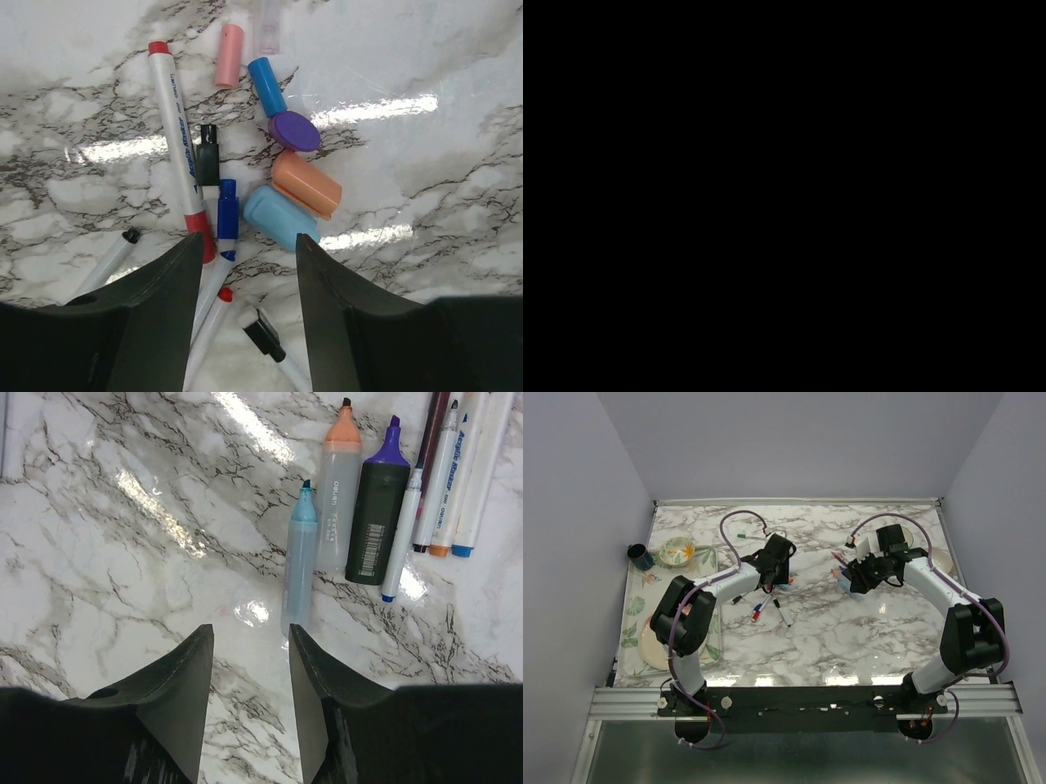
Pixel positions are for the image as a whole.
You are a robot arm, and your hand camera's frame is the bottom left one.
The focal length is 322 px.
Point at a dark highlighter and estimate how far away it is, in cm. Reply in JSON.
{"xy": [377, 505], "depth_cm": 19.1}
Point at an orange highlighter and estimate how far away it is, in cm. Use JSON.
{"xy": [337, 494], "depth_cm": 19.3}
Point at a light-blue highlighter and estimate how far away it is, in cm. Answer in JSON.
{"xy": [298, 564], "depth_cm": 20.1}
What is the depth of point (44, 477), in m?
0.233
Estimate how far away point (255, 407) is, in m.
0.201
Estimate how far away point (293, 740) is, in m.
0.254
